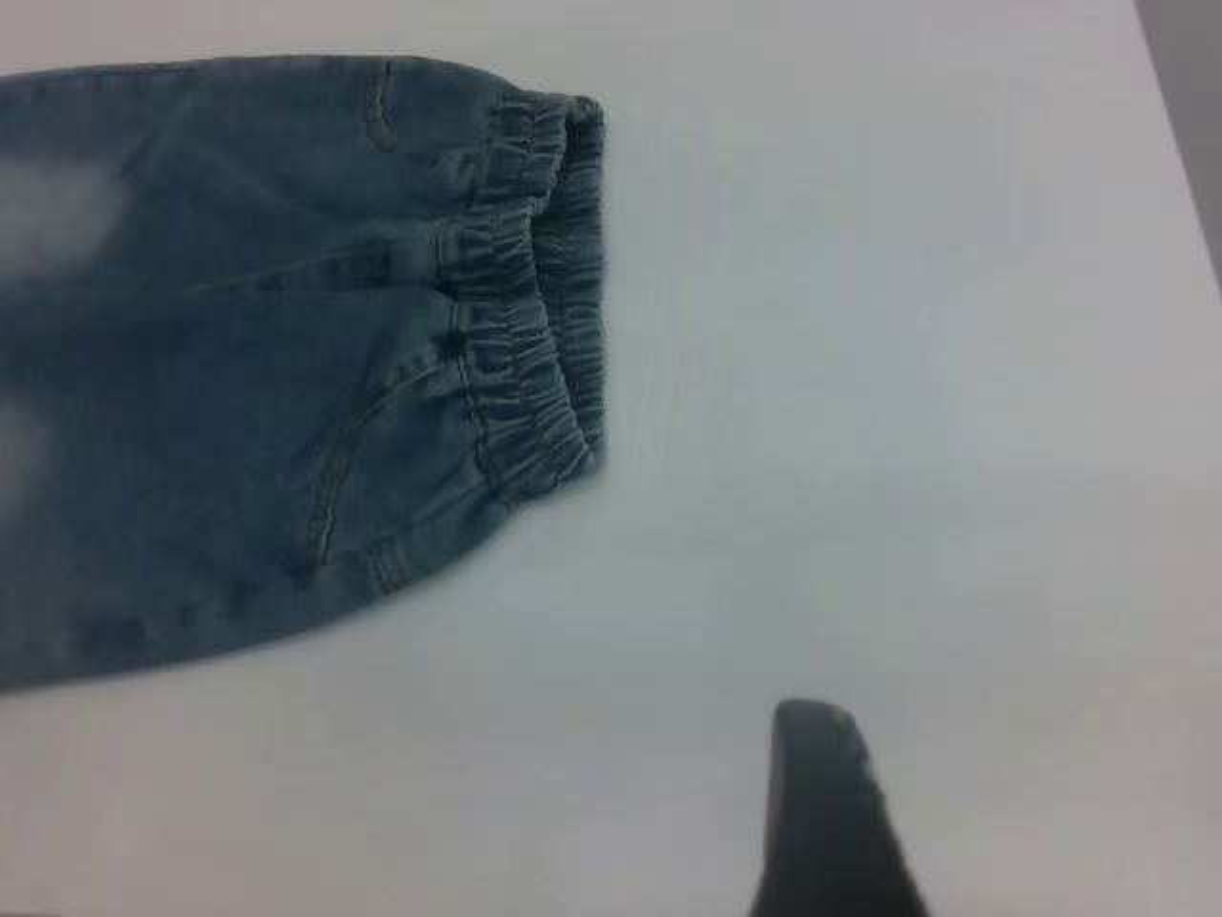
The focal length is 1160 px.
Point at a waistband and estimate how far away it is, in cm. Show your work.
Pixel: (527, 289)
Edges: (455, 298), (600, 298)
Apparent span = 600 - 455 = 145 px
Physical span: about 6.8 cm
Distance from the camera = focal length * physical span / apparent span = 1160 * 6.8 / 145 = 54.4 cm
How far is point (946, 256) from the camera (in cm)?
53.1
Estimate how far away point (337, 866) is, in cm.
40.8
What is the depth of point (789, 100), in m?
0.60
